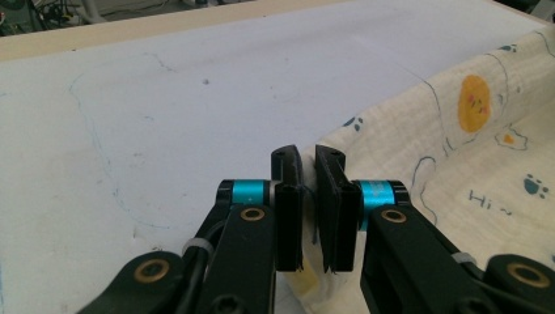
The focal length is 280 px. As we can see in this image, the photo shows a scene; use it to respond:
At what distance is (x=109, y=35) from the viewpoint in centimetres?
27.2

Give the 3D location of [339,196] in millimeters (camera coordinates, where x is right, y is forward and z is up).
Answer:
(17, 78, -11)

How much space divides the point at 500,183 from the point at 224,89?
21.3cm

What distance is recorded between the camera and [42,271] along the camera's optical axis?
0.125m

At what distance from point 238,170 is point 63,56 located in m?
0.193

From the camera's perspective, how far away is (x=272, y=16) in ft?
1.125

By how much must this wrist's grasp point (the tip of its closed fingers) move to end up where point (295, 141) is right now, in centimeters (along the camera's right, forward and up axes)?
(0.3, 8.7, 1.7)

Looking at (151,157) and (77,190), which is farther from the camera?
(151,157)

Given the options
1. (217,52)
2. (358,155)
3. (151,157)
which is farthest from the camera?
(217,52)

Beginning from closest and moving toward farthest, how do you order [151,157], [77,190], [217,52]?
[77,190] < [151,157] < [217,52]

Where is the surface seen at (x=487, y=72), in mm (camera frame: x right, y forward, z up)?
(140, 186, 55)

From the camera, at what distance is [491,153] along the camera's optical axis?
209 mm

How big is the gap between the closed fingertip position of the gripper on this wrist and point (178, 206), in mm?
79

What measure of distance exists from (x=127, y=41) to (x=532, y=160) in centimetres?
35.5

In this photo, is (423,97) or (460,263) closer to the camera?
(460,263)

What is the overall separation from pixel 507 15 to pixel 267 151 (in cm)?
52.0

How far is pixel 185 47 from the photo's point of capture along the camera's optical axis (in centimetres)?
26.8

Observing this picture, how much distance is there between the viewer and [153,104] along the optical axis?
209mm

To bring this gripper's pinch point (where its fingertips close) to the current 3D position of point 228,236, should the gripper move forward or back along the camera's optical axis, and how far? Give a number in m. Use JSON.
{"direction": "back", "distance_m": 0.052}

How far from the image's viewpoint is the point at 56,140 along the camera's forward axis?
0.577ft

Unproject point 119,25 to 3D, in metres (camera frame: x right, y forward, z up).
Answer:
(-0.163, 0.293, 0.136)

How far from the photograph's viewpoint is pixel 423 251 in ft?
0.187

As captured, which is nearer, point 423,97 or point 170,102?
point 423,97

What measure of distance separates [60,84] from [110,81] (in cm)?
3.4

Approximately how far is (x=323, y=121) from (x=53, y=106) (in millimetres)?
194

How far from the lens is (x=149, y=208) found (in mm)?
152

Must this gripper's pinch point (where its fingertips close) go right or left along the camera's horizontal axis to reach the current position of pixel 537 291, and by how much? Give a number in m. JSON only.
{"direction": "right", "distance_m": 0.035}
